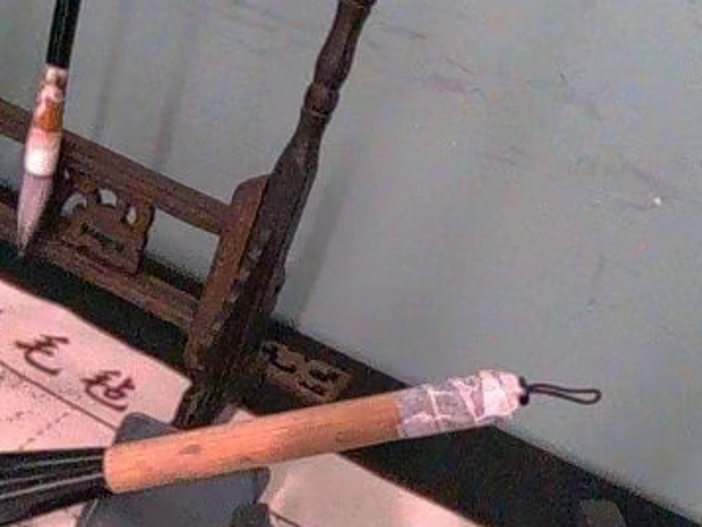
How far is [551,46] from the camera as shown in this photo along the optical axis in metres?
0.372

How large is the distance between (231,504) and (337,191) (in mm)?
229

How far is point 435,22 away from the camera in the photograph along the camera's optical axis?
1.267ft

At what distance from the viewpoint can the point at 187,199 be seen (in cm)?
31.6

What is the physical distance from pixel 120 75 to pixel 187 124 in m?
0.049

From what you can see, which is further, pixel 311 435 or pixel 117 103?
pixel 117 103

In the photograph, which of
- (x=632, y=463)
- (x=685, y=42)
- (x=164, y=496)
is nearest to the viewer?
(x=164, y=496)

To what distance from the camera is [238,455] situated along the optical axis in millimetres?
211

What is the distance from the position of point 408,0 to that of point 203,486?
10.21 inches

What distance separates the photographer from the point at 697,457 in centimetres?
41.7

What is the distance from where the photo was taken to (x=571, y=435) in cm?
43.7

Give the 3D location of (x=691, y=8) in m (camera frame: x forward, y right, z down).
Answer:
(0.346, 0.155, -0.116)

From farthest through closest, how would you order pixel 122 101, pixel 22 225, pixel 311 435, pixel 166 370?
pixel 122 101, pixel 166 370, pixel 22 225, pixel 311 435

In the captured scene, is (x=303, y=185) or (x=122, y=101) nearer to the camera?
(x=303, y=185)

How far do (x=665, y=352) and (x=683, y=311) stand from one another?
2.5 centimetres

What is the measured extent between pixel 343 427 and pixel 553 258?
9.09 inches

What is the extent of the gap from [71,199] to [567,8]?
0.797 feet

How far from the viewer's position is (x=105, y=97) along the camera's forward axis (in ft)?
1.526

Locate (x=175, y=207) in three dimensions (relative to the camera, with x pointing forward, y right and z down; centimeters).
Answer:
(31.7, -7.0, -2.2)

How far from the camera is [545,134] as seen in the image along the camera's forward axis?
15.23 inches

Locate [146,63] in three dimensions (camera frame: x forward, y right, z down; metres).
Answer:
(0.448, -0.116, -0.113)

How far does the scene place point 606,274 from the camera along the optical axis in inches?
15.73

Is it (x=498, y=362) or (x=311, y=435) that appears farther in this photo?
(x=498, y=362)
